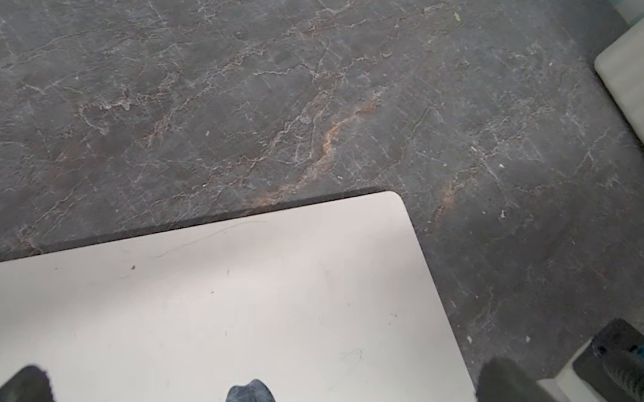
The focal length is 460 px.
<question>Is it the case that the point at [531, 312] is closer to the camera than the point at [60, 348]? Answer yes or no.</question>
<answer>no</answer>
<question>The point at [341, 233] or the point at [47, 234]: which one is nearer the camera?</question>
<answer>the point at [47, 234]</answer>
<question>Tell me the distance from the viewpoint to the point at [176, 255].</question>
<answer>0.290 meters</answer>
